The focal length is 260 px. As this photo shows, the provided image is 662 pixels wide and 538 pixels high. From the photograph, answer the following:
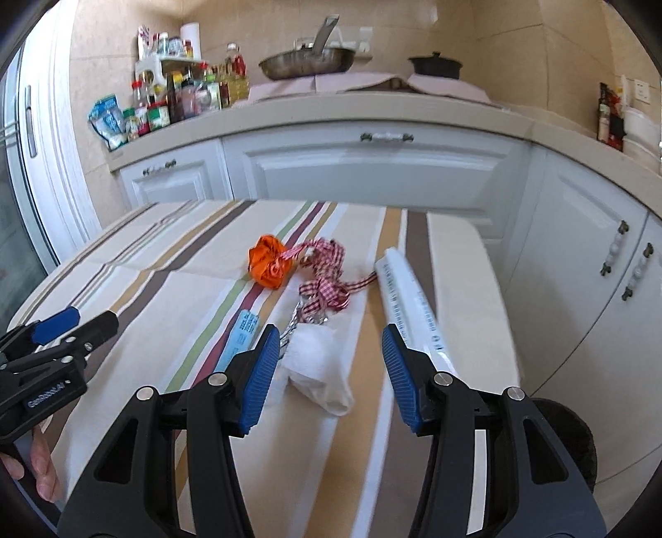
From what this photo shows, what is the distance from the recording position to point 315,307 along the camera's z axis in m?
0.191

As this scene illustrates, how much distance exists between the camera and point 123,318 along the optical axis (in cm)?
20.8

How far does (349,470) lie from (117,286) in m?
0.344

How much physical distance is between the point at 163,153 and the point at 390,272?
661 millimetres

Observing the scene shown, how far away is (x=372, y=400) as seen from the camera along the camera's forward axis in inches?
5.72

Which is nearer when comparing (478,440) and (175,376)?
(478,440)

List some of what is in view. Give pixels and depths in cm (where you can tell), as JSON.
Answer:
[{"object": "pan", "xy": [308, 62], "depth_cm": 54.7}, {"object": "striped tablecloth", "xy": [166, 298], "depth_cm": 23.3}, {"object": "black pot", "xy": [435, 66], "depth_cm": 57.7}, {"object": "dark bin", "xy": [567, 439]}, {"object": "long white wrapper", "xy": [408, 306], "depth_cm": 18.2}, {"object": "red checked ribbon", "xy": [327, 277], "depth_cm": 21.5}]

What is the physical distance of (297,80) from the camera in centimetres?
58.4

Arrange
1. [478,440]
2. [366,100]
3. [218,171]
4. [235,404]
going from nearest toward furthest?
[235,404]
[478,440]
[366,100]
[218,171]

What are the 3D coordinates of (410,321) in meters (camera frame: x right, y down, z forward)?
(0.056, 0.038, 0.174)

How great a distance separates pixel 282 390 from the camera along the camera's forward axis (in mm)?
154

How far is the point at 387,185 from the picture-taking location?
585 mm

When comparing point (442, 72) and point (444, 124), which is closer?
point (444, 124)

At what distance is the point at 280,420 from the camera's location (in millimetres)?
137

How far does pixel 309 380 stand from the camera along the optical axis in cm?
13.5

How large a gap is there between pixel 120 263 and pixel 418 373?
1.414 ft

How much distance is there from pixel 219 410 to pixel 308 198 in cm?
59.2

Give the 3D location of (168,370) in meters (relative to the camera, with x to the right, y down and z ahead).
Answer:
(-0.132, 0.083, 0.163)
